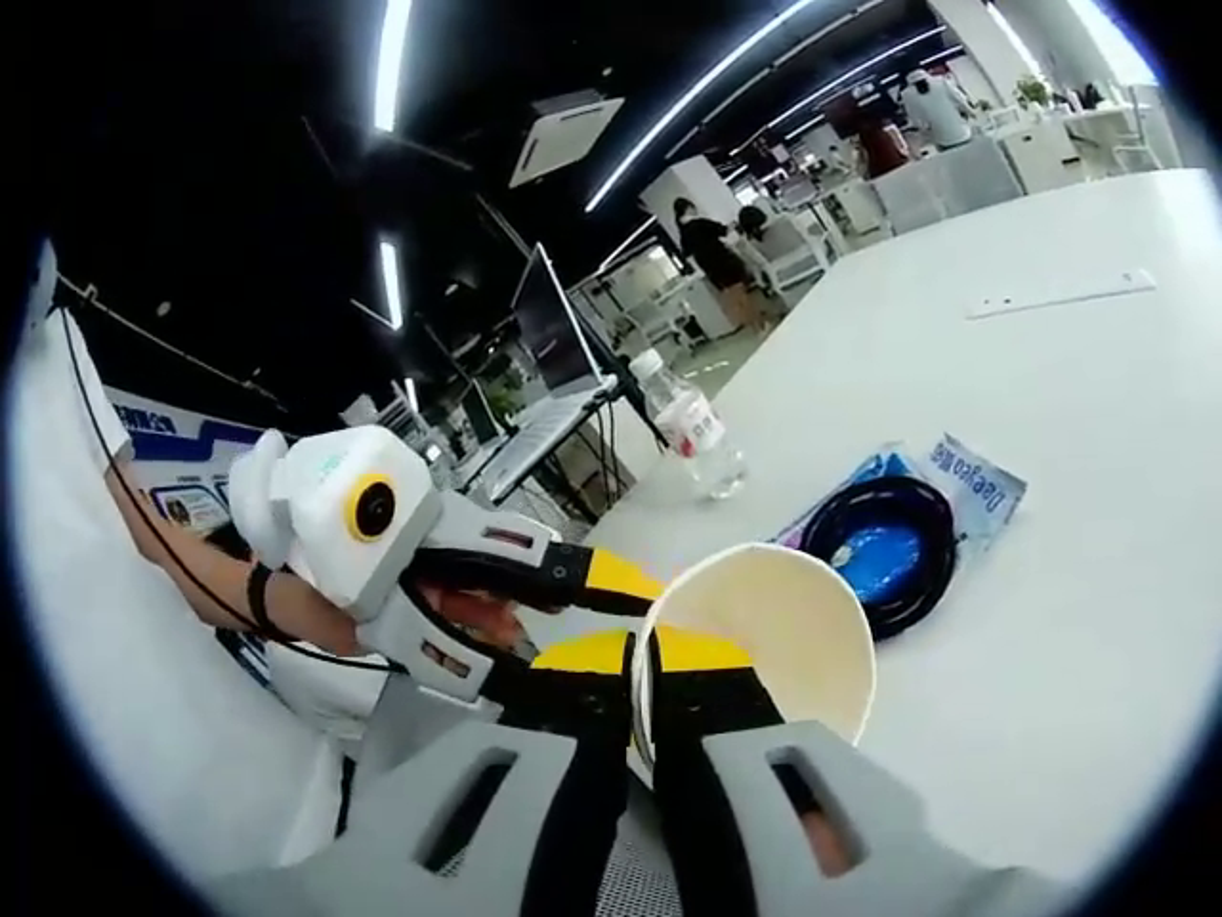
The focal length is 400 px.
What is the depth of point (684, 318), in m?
4.59
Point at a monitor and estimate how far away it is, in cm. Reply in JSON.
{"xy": [554, 339], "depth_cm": 70.1}
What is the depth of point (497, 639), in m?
0.18
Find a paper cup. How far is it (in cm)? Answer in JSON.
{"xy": [774, 600], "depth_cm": 12.0}
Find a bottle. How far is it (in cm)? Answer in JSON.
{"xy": [680, 409], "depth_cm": 39.5}
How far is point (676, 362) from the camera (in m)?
4.84
